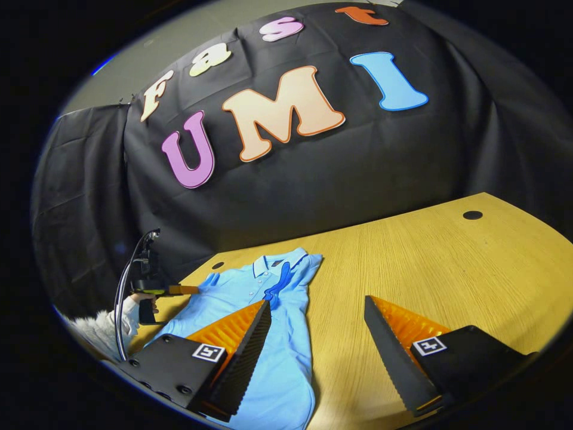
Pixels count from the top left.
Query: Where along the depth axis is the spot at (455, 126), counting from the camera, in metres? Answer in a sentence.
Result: From the lens, the spot at (455, 126) is about 0.360 metres away.
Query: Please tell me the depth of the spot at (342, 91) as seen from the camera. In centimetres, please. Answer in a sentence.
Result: From the viewpoint of this photo, the spot at (342, 91) is 45.7 centimetres away.
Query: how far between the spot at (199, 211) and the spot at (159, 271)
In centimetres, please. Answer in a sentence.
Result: In the real scene, the spot at (199, 211) and the spot at (159, 271) are separated by 52.6 centimetres, point to point.
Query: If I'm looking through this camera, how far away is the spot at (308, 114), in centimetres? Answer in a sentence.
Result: Relative to the camera, the spot at (308, 114) sits at a depth of 51.5 centimetres.
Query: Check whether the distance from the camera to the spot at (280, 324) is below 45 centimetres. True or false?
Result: True
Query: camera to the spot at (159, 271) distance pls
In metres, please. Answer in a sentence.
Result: From where the picture was taken, the spot at (159, 271) is about 0.863 metres away.
